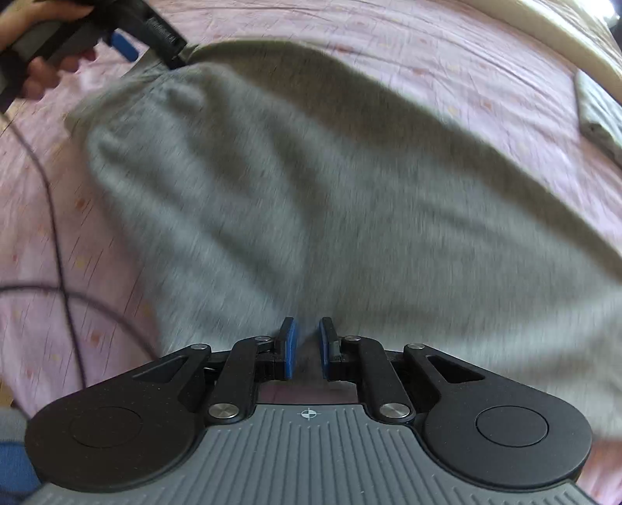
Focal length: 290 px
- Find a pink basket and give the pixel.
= pink basket not found
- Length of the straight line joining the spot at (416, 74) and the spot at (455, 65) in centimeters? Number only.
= 7.3
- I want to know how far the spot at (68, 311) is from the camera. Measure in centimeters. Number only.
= 15.1
